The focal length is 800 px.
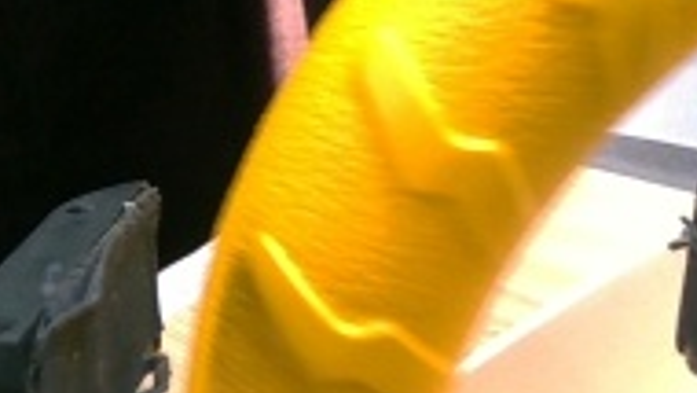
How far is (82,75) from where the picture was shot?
117.2 centimetres

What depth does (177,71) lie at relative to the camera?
1.310m

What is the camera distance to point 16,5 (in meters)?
1.072

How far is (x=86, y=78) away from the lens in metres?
1.180

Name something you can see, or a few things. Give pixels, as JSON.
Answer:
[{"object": "yellow handle", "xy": [456, 189]}]

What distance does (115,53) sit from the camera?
120.6cm

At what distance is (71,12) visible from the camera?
113.3cm

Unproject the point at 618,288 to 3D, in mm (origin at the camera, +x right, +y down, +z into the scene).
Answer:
(73, 25, 216)

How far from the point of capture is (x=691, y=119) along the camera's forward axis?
5.897 feet

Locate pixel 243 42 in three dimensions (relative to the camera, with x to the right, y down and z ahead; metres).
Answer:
(-0.185, -0.273, 1.412)

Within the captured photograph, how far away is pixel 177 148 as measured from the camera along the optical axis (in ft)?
4.416
